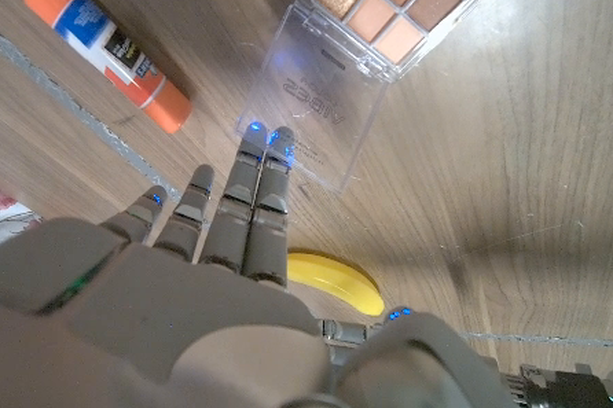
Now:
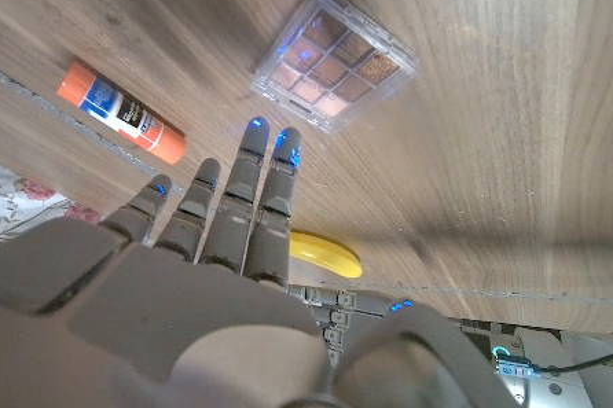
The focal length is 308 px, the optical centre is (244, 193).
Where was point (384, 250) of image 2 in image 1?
[413, 278]
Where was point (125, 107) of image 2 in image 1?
[118, 38]
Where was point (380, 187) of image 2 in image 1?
[432, 177]
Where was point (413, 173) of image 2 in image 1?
[482, 152]
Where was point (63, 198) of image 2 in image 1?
[26, 210]
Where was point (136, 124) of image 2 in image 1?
[131, 63]
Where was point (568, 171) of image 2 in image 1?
out of view
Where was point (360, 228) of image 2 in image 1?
[391, 245]
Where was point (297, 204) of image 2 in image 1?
[318, 209]
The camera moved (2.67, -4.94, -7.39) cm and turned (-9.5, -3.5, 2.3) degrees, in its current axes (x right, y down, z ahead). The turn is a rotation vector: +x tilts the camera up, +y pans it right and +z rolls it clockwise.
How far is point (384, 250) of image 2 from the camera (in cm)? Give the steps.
Match in image 1: (413, 278)
Lens distortion: small
With the camera's turn undone = (413, 278) rotated by (9.5, 3.5, -2.3) degrees = (435, 220)
Shift in x = 435 − 384 = 51 px
Pixels from centre = 435 − 244 = 191 px
Depth = (focal length × move right − pixels from centre × move ahead) / shift = (308 × 2.67 − 191 × (-7.39)) / 51 = (822.36 − (-1411.49)) / 51 = 2233.85 / 51 = 43.8 cm
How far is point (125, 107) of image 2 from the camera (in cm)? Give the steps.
Match in image 1: (118, 38)
Lens distortion: small, but non-square pixels can throw off triangulation
Depth ≈ 24.9 cm
